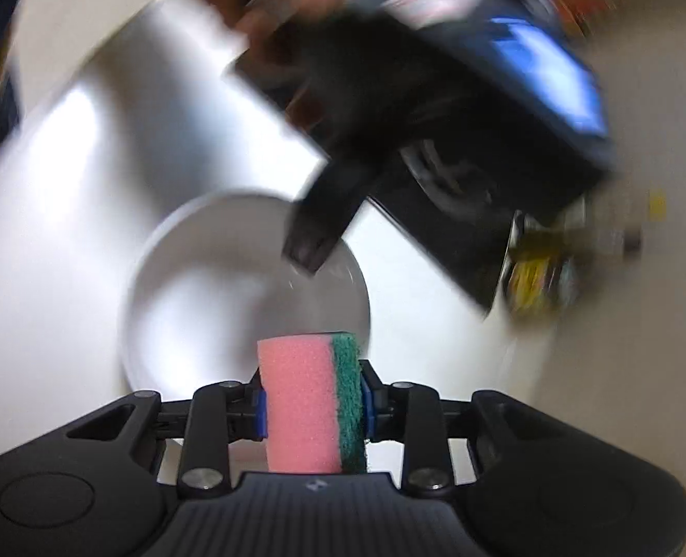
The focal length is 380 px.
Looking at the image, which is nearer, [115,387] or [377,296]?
[115,387]

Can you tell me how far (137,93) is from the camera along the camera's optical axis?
0.735ft

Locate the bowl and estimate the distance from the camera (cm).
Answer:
(202, 303), 25.0 cm

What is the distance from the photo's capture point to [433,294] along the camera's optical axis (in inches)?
16.67

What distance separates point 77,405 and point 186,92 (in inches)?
9.32

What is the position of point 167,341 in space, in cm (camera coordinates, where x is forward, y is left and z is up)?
(23.7, 11.6, -4.2)

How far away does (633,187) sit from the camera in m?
0.49

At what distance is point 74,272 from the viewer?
0.20 m

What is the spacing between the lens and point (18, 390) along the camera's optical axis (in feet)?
0.57

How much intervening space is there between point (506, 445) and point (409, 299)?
33.6cm

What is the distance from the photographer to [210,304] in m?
0.25

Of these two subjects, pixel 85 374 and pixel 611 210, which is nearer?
pixel 85 374

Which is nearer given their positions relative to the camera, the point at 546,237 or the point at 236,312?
the point at 236,312

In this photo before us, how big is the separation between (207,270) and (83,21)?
3.933 feet

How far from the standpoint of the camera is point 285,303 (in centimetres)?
27.1

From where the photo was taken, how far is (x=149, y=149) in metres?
0.23

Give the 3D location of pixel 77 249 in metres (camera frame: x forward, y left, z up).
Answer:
(0.205, 0.169, 0.018)

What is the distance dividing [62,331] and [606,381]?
1.816 ft
